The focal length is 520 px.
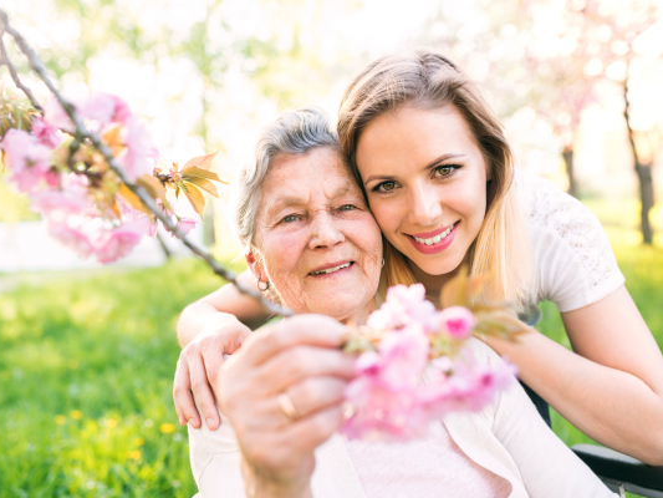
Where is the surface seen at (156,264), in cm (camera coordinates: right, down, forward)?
(-423, 38, 1272)

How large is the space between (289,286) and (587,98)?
1049cm

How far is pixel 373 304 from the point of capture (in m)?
2.10

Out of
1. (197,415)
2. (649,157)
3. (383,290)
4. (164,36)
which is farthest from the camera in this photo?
(649,157)

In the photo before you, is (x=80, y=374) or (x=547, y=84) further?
(x=547, y=84)

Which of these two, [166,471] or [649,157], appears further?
[649,157]

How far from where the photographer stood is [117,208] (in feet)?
2.63

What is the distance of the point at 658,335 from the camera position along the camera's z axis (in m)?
4.60

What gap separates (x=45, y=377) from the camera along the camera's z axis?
4822 mm

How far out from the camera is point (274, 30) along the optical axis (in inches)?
452

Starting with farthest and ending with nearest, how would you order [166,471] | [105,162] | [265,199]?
1. [166,471]
2. [265,199]
3. [105,162]

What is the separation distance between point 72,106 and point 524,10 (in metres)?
9.82

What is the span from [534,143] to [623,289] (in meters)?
10.8

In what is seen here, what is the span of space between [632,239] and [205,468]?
36.6 ft

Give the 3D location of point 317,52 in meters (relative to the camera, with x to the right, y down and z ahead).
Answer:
(-0.31, -4.47, 11.96)

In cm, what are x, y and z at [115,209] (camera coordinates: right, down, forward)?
(-33, -6, 80)

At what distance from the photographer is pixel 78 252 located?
797 millimetres

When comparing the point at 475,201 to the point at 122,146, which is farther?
the point at 475,201

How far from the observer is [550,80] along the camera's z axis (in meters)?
9.41

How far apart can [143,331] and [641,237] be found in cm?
940

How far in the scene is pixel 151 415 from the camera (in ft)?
11.3

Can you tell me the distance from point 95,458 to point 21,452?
1.72 feet

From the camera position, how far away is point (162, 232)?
3.37 ft
